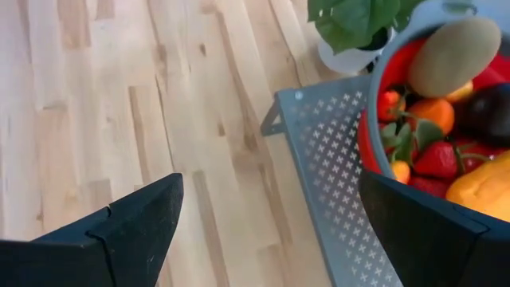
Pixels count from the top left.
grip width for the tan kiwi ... 5 cm
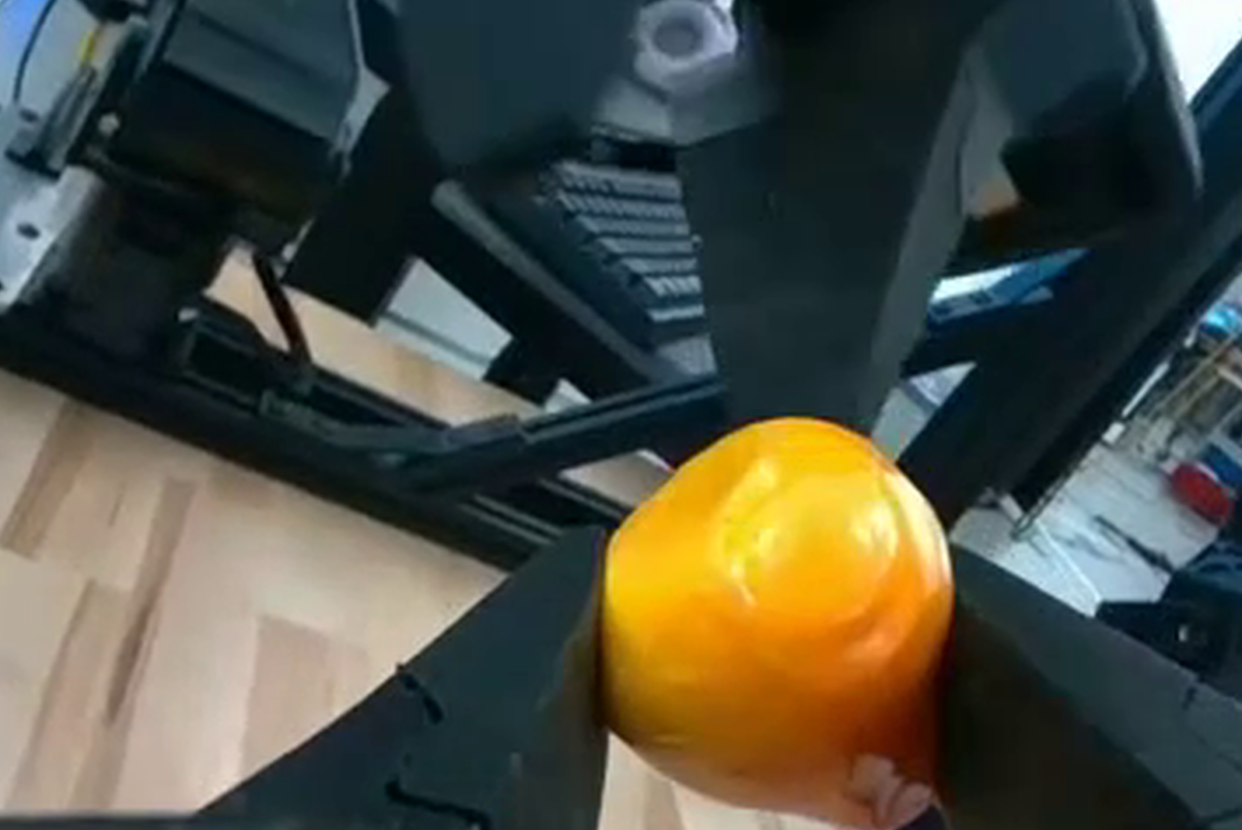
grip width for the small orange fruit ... 3 cm
